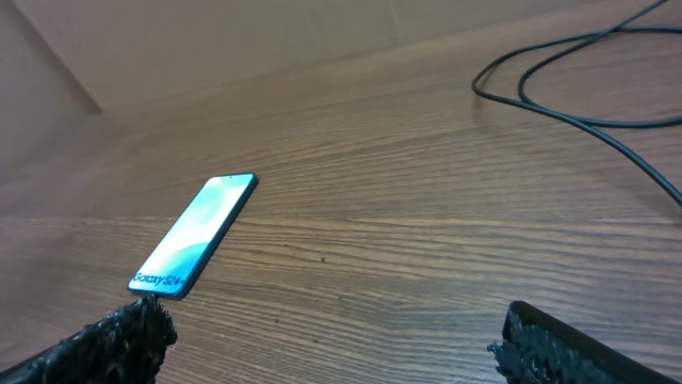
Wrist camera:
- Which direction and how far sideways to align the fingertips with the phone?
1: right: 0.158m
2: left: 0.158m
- 2: left: 0.158m
